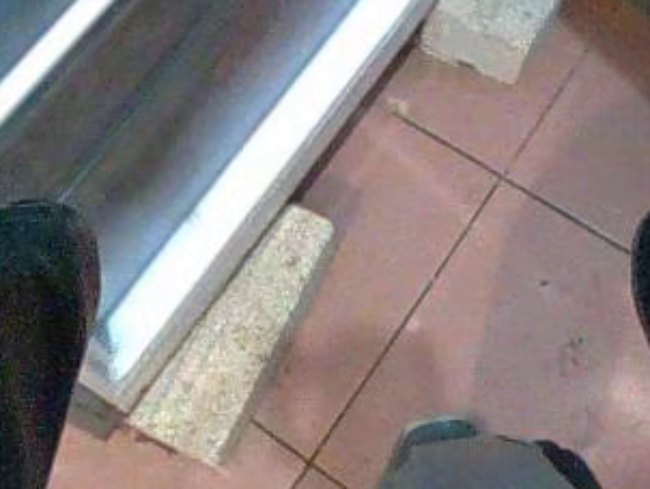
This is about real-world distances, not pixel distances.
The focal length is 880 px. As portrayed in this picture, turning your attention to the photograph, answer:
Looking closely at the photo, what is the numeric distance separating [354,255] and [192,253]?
18.5cm

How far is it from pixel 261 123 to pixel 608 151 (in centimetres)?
32.4

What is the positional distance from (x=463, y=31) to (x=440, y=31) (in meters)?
0.023

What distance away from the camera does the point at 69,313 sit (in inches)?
3.64

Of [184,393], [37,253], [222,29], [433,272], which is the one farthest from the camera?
[433,272]

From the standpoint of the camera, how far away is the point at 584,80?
783 millimetres

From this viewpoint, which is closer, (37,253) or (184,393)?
(37,253)

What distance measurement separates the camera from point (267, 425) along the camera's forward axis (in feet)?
2.286

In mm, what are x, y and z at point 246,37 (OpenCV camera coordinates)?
(-48, -129, 541)

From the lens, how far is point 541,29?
74.8 cm

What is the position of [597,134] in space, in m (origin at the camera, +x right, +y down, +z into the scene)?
(0.240, -0.097, 0.768)

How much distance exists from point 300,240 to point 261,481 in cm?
18.8

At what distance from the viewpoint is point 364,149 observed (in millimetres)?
770

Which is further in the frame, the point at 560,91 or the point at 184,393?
the point at 560,91

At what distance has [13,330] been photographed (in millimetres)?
77

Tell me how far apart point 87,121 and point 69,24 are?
0.068 meters

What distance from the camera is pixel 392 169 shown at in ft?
2.506

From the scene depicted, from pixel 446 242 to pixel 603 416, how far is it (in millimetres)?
186

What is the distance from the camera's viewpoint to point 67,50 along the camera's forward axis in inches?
13.83

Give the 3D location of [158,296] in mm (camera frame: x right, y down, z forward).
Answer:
(-110, 34, 582)

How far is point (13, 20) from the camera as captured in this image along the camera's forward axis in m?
0.354

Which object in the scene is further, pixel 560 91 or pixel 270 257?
pixel 560 91

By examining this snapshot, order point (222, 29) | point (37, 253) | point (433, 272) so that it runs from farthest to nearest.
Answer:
point (433, 272) > point (222, 29) > point (37, 253)
